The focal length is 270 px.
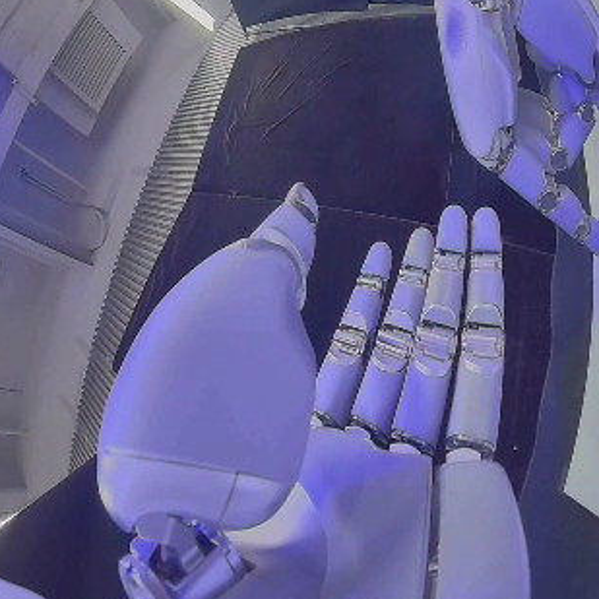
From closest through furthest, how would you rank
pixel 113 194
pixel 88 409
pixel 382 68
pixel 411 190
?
pixel 411 190 → pixel 382 68 → pixel 88 409 → pixel 113 194

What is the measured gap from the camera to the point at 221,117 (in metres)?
1.126

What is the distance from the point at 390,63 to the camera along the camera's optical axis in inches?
32.20

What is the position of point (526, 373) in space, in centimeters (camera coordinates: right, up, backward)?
(53.3, -14.9, -48.3)

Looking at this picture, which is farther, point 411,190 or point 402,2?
point 402,2

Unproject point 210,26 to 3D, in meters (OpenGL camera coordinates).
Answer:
(-0.668, 1.631, -1.487)

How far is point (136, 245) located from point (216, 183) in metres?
0.521

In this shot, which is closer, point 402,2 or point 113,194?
point 402,2

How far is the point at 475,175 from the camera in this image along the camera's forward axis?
2.009 ft

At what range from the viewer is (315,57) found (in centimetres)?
97.9

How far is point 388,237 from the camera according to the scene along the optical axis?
2.265ft

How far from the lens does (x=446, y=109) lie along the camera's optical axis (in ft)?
2.246

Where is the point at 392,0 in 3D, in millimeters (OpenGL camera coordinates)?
(463, 1145, -905)

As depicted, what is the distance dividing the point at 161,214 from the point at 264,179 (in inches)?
22.54

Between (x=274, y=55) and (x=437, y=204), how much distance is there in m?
1.025

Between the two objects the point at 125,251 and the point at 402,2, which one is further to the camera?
the point at 125,251

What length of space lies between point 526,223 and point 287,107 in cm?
90.8

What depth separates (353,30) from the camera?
938 mm

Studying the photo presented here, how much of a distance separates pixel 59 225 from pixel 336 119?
157.2 cm

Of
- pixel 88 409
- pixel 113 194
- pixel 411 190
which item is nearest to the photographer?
pixel 411 190

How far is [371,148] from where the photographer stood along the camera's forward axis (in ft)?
2.531

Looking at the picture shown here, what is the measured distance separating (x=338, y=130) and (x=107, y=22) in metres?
1.782

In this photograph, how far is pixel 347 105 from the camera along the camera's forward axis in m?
0.846
